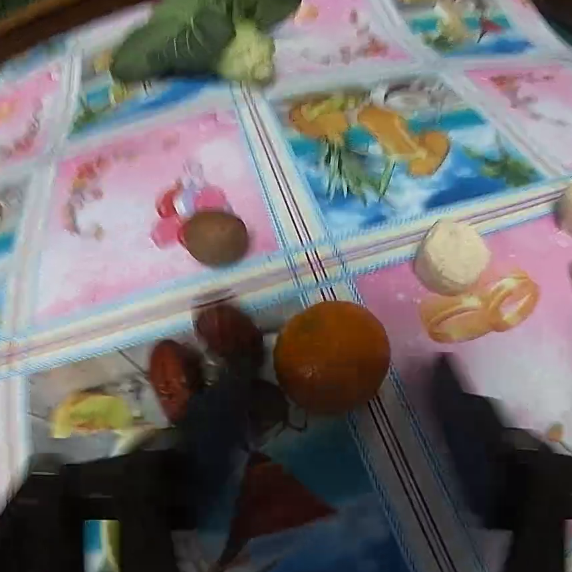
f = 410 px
Would you mind estimating how wide the orange located at (333, 351) is?
Roughly 3.2 cm
